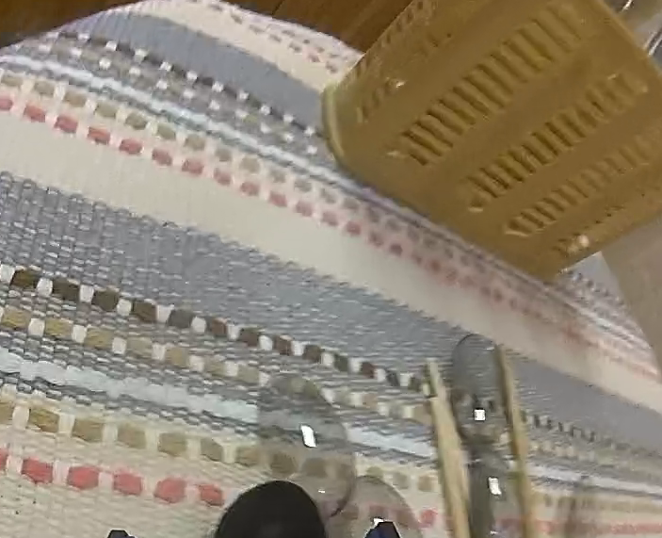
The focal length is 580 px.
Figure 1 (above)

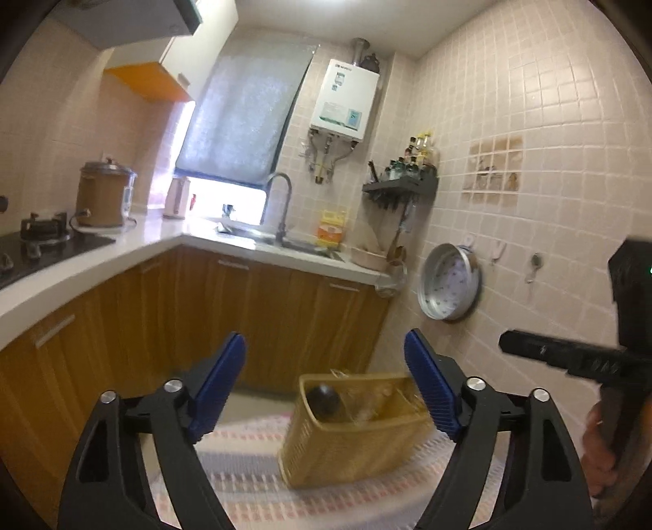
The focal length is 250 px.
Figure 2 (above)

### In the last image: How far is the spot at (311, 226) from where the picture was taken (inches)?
approx. 63.5 inches

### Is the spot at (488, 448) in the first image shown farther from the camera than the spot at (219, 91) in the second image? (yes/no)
no

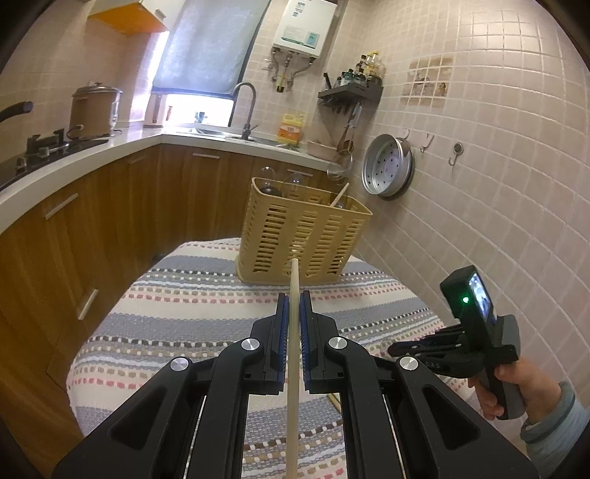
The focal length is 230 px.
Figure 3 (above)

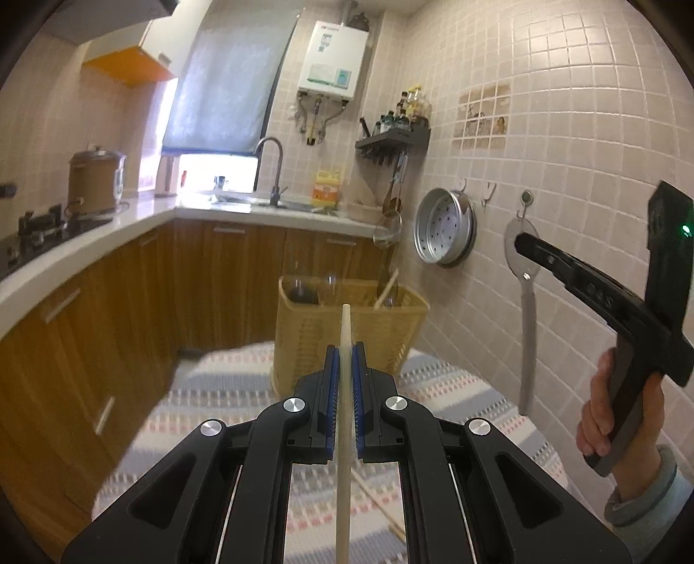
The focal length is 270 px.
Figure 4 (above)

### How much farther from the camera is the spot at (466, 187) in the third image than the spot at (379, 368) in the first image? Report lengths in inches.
10.9 inches

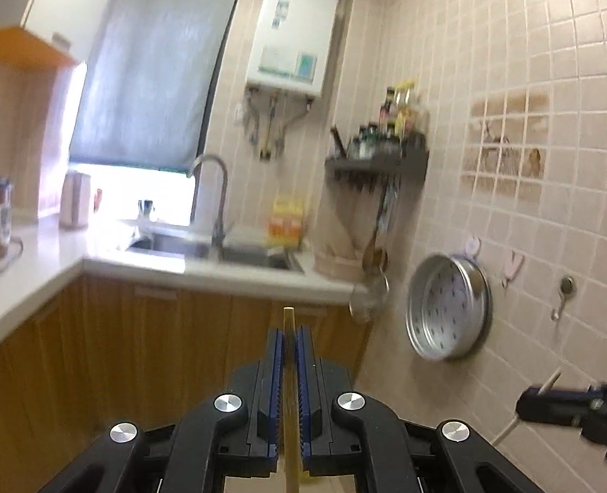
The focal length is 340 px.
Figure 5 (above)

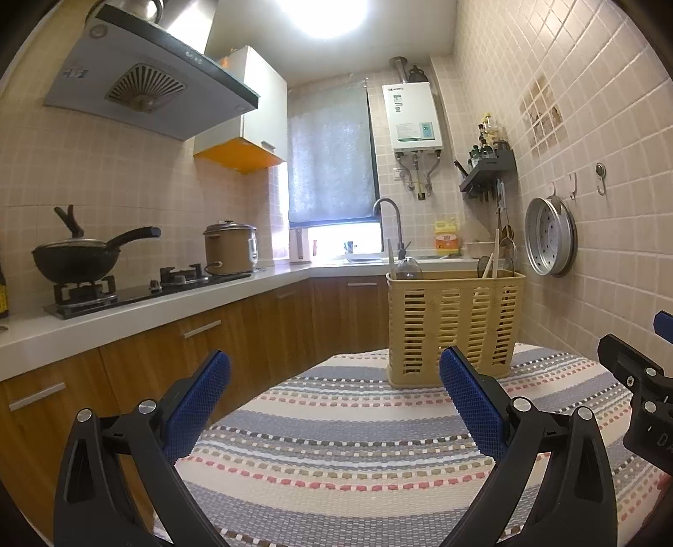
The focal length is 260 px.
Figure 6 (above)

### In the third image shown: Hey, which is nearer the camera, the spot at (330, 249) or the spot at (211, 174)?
the spot at (330, 249)

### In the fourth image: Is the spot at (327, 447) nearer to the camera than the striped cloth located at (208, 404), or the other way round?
the spot at (327, 447)

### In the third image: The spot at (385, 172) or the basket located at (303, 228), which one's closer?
the basket located at (303, 228)

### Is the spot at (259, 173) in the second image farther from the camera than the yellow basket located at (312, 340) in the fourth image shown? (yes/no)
yes

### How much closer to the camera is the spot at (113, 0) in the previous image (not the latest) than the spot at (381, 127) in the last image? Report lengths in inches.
20.4 inches

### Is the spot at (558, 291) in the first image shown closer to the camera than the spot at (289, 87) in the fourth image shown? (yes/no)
yes

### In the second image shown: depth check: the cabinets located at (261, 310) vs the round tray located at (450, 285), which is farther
the cabinets

